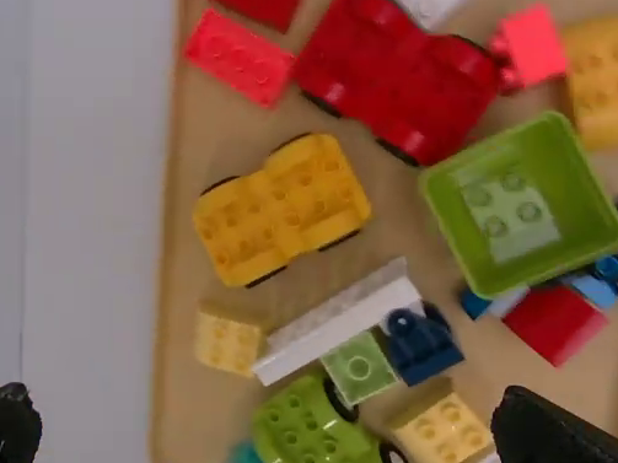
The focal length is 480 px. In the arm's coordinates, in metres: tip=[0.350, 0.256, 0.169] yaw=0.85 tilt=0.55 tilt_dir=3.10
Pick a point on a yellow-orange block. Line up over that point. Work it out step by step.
Yellow-orange block: pixel (607, 76)
Going straight down, the gripper lands at: (373, 298)
Gap right in the image ~ 0.102 m
Gap up in the image ~ 0.103 m
Image right, in the arm's axes = (cos(yaw), sin(yaw)) = (cos(0.85), sin(0.85)) = (0.660, 0.751)
Image up, in the arm's axes = (-sin(yaw), cos(yaw)) = (-0.751, 0.660)
Move = gap right * image right + gap up * image up = 0.102 * (0.660, 0.751) + 0.103 * (-0.751, 0.660) = (-0.010, 0.145) m
New position = tip + move = (0.350, 0.256) + (-0.010, 0.145) = (0.340, 0.401) m
Distance to move = sqrt((-0.010)**2 + 0.145**2) = 0.145 m
Lined up before moving (within 0.02 m)? 0.145 >= 0.02, so no
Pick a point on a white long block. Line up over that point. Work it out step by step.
White long block: pixel (337, 319)
Going straight down, the gripper lands at: (373, 298)
Gap right in the image ~ -0.018 m
Gap up in the image ~ -0.012 m
Image right, in the arm's axes = (cos(yaw), sin(yaw)) = (cos(0.85), sin(0.85)) = (0.660, 0.751)
Image up, in the arm's axes = (-sin(yaw), cos(yaw)) = (-0.751, 0.660)
Move = gap right * image right + gap up * image up = -0.018 * (0.660, 0.751) + (-0.012) * (-0.751, 0.660) = (-0.003, -0.021) m
New position = tip + move = (0.350, 0.256) + (-0.003, -0.021) = (0.347, 0.235) m
Distance to move = sqrt((-0.003)**2 + (-0.021)**2) = 0.021 m
Lined up before moving (within 0.02 m)? 0.021 >= 0.02, so no
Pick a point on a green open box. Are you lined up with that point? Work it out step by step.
Green open box: pixel (521, 203)
Going straight down, the gripper lands at: (373, 298)
Gap right in the image ~ 0.066 m
Gap up in the image ~ 0.046 m
Image right, in the arm's axes = (cos(yaw), sin(yaw)) = (cos(0.85), sin(0.85)) = (0.660, 0.751)
Image up, in the arm's axes = (-sin(yaw), cos(yaw)) = (-0.751, 0.660)
Move = gap right * image right + gap up * image up = 0.066 * (0.660, 0.751) + 0.046 * (-0.751, 0.660) = (0.009, 0.080) m
New position = tip + move = (0.350, 0.256) + (0.009, 0.080) = (0.359, 0.336) m
Distance to move = sqrt(0.009**2 + 0.080**2) = 0.081 m
Lined up (within 0.02 m)? 0.081 >= 0.02, so no
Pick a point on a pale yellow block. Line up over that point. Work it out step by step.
Pale yellow block: pixel (227, 339)
Going straight down, the gripper lands at: (373, 298)
Gap right in the image ~ -0.089 m
Gap up in the image ~ -0.033 m
Image right, in the arm's axes = (cos(yaw), sin(yaw)) = (cos(0.85), sin(0.85)) = (0.660, 0.751)
Image up, in the arm's axes = (-sin(yaw), cos(yaw)) = (-0.751, 0.660)
Move = gap right * image right + gap up * image up = -0.089 * (0.660, 0.751) + (-0.033) * (-0.751, 0.660) = (-0.034, -0.089) m
New position = tip + move = (0.350, 0.256) + (-0.034, -0.089) = (0.316, 0.167) m
Distance to move = sqrt((-0.034)**2 + (-0.089)**2) = 0.095 m
Lined up before moving (within 0.02 m)? 0.095 >= 0.02, so no
